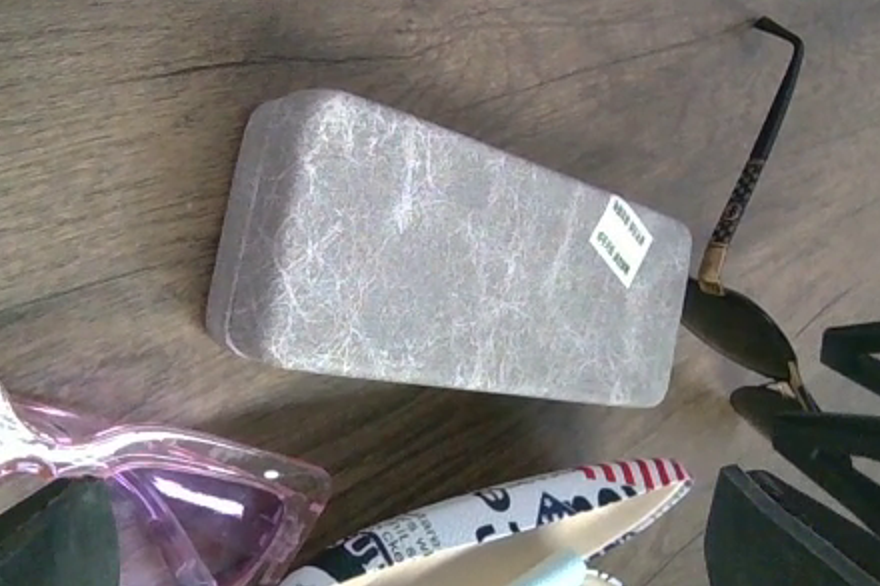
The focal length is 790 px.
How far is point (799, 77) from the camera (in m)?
0.385
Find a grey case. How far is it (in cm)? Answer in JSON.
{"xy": [397, 251], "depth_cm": 19.3}
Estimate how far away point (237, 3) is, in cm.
20.0
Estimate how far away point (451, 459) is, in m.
0.256
